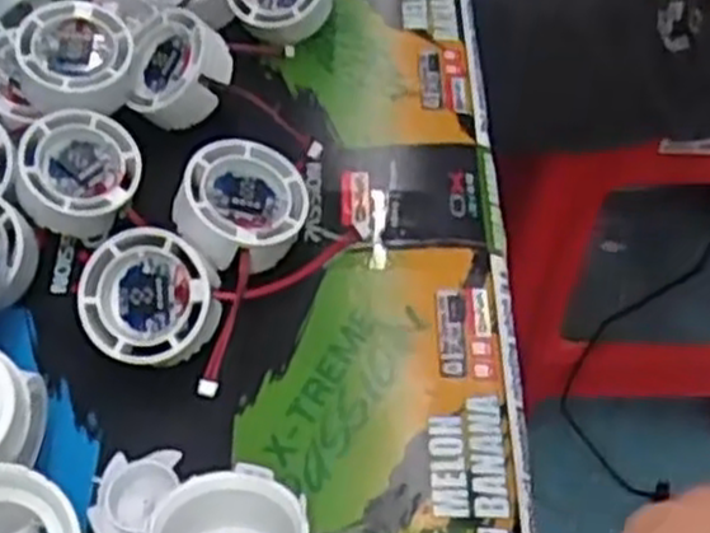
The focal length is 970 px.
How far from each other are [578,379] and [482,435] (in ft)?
2.396

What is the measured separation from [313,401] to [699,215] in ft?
3.256

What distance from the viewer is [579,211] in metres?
0.886

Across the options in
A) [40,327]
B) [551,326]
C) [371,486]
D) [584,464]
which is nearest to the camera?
[371,486]

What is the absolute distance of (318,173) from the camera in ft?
1.496

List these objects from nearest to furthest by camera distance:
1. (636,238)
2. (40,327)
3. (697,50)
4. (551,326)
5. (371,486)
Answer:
(371,486)
(40,327)
(697,50)
(551,326)
(636,238)

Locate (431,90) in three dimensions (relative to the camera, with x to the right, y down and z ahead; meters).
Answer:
(0.037, -0.086, 0.483)

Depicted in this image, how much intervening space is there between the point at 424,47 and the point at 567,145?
0.323 meters

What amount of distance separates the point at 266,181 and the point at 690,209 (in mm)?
951

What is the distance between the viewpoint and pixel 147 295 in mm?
387

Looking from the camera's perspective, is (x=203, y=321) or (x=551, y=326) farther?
(x=551, y=326)

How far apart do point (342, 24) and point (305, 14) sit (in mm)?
30

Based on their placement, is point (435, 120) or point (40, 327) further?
point (435, 120)

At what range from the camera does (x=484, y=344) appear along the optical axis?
0.397m

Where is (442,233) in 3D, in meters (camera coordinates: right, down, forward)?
(0.038, -0.014, 0.429)

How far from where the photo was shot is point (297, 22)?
498mm

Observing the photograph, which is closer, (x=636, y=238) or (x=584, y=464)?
(x=584, y=464)

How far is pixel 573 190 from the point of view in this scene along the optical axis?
0.856 m

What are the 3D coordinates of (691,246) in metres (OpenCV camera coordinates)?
(0.439, -0.026, 1.300)

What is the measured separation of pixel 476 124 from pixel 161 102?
152 millimetres

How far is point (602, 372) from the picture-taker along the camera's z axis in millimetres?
1067

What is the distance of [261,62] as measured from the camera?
50.8 centimetres

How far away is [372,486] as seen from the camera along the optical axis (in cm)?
36.2
